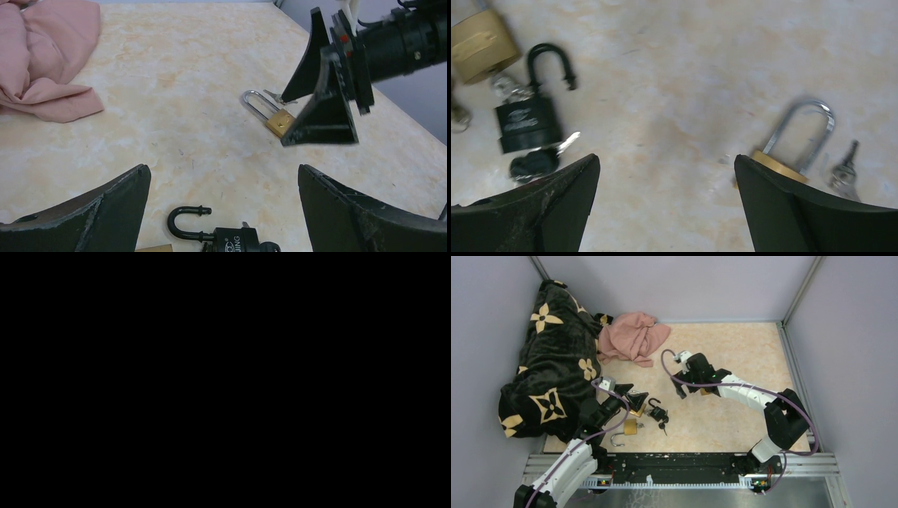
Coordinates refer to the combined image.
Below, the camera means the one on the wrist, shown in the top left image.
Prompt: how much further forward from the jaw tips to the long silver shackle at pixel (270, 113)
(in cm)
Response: The long silver shackle at pixel (270, 113): 25.8 centimetres.

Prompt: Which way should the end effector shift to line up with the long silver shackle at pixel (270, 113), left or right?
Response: That's right.

